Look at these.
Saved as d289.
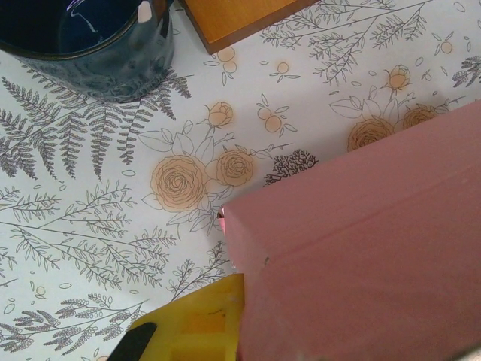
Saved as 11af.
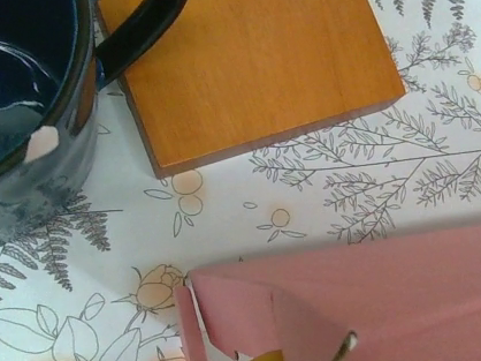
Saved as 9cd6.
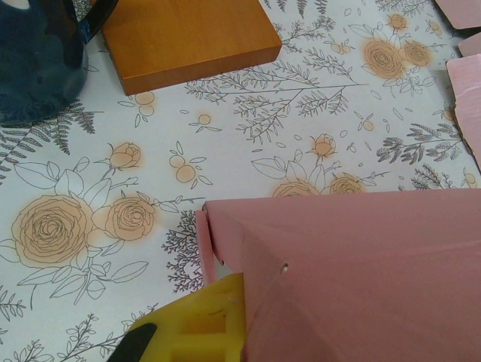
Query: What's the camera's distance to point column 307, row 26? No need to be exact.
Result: about 26 cm
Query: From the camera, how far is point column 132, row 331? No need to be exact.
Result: about 6 cm
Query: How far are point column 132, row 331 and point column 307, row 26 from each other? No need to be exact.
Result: about 27 cm
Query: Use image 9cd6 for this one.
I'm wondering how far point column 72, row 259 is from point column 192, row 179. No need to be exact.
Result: about 8 cm
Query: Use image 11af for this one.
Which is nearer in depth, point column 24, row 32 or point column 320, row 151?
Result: point column 24, row 32
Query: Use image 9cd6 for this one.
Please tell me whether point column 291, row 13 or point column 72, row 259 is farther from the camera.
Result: point column 291, row 13
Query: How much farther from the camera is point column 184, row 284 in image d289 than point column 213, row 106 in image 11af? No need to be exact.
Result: 3 cm
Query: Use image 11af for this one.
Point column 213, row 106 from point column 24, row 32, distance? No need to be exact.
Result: about 7 cm
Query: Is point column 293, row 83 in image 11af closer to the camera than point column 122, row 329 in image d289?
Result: nope
